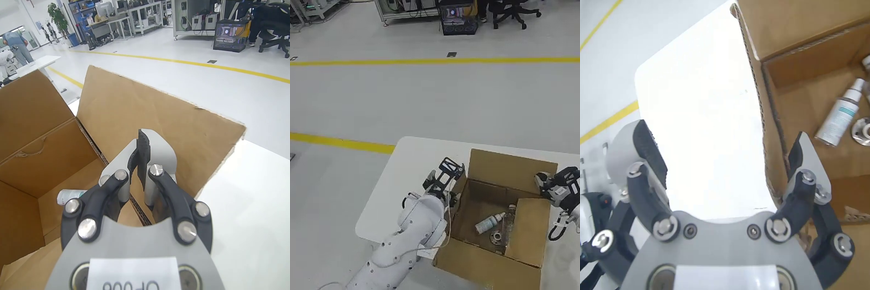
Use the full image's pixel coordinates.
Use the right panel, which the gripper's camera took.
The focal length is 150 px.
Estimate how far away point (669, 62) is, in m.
0.512
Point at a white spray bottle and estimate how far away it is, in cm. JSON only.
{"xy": [839, 116], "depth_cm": 27.4}
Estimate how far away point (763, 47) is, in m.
0.213
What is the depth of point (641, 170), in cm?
7.5
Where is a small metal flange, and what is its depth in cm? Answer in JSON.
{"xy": [867, 131], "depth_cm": 27.7}
